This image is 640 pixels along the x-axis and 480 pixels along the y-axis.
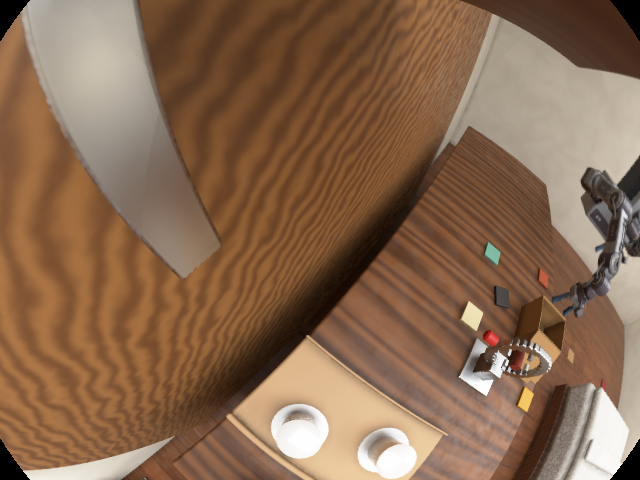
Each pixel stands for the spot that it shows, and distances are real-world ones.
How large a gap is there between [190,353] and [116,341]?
176mm

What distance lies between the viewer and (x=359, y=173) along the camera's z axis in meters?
0.436

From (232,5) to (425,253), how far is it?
25.00 inches

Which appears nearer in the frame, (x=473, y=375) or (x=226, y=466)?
(x=226, y=466)

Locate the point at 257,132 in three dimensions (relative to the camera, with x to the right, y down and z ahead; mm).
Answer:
(-54, -93, 177)

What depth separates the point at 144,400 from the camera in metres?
0.250

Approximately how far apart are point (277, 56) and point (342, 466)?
2.007ft

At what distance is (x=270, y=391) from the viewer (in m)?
0.367

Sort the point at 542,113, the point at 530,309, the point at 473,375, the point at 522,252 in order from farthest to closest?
the point at 542,113 > the point at 522,252 > the point at 530,309 > the point at 473,375

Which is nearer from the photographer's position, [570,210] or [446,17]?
[446,17]

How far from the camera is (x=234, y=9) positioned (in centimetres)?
8.2

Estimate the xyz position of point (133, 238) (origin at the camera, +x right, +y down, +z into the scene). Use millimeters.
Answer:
(-143, -1, 133)

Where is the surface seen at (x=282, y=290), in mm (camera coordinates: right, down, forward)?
(-85, 114, 498)

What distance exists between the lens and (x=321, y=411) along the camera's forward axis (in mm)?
352

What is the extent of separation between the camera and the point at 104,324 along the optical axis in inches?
5.30

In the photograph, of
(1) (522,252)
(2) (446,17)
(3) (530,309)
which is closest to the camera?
(2) (446,17)

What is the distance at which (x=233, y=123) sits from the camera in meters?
0.151

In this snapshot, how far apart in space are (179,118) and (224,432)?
524 millimetres

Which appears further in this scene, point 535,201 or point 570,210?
point 570,210

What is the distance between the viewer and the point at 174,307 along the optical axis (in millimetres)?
219

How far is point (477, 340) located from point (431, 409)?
0.211 metres

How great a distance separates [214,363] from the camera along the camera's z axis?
1.405 feet

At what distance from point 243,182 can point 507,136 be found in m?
2.928
